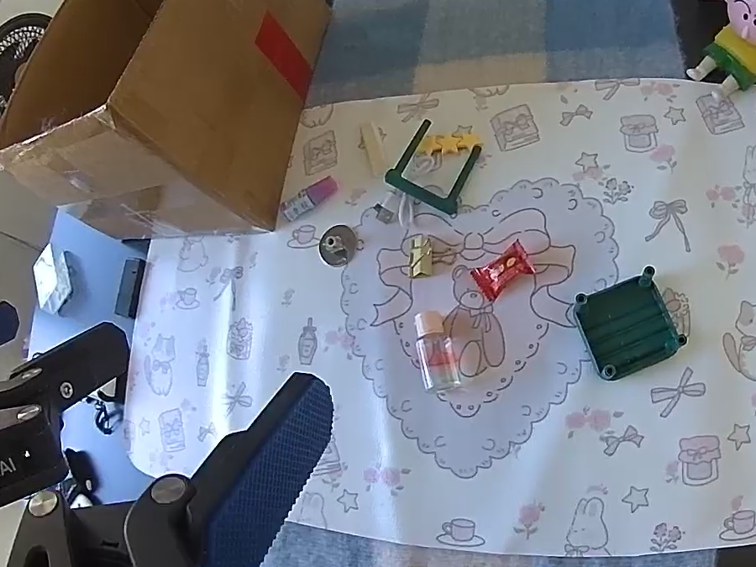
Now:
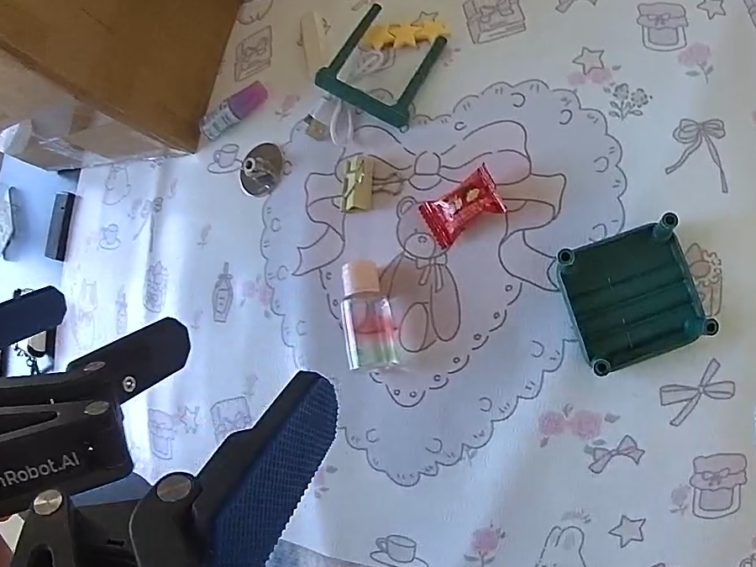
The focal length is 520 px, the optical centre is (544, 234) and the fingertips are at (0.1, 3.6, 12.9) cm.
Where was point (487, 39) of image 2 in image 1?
[511, 147]
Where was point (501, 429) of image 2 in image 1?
[538, 428]
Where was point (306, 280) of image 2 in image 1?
[382, 328]
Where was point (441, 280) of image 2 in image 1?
[489, 323]
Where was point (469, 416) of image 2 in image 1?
[514, 420]
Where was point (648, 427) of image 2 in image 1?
[644, 419]
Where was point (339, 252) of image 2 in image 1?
[408, 307]
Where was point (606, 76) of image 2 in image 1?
[600, 173]
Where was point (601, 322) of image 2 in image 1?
[607, 345]
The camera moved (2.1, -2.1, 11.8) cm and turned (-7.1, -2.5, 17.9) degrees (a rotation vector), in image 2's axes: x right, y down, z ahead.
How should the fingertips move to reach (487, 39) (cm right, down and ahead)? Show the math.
In image 1: (511, 147)
Lens distortion: too large to triangulate
Depth by eye ≈ 26.6 cm
Right of the camera ≈ -3.1 cm
Down from the camera ≈ -10.6 cm
Offset = (right, down, depth) - fingertips = (-3.1, -10.6, 26.6) - (0.1, 3.6, 12.9) = (-3.2, -14.2, 13.7) cm
Is that point where the fingertips would close? no
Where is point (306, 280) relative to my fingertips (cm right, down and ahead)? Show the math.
In image 1: (382, 328)
Lens distortion: too large to triangulate
Depth by eye ≈ 25.0 cm
Right of the camera ≈ -12.4 cm
Down from the camera ≈ 2.4 cm
Offset = (right, down, depth) - fingertips = (-12.4, 2.4, 25.0) - (0.1, 3.6, 12.9) = (-12.5, -1.2, 12.1) cm
Is that point where the fingertips would close? no
